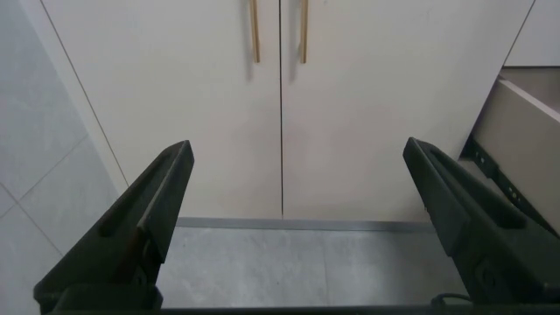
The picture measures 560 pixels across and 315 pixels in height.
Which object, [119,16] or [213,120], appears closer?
[119,16]

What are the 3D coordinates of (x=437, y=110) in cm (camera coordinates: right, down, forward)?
(29.6, -9.1, 53.1)

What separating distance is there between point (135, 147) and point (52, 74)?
0.187m

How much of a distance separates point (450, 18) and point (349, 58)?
155mm

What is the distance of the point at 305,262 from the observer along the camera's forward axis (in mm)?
783

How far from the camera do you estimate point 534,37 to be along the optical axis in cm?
44.4

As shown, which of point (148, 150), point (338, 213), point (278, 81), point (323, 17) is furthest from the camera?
point (338, 213)

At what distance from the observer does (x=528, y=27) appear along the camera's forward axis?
1.426 feet

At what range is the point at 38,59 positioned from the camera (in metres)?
0.476

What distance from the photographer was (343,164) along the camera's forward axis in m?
0.626

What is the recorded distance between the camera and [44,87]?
488mm

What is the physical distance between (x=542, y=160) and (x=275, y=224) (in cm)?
62.0

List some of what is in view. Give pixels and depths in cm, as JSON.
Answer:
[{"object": "cabinet doors", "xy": [175, 96], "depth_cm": 53.5}]

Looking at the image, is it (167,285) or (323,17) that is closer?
(323,17)

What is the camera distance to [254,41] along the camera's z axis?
437mm

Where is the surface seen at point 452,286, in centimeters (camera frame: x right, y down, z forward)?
(44.1, 32.0, 72.1)

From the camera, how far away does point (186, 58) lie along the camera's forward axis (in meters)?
0.487

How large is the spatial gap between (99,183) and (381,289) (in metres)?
0.717
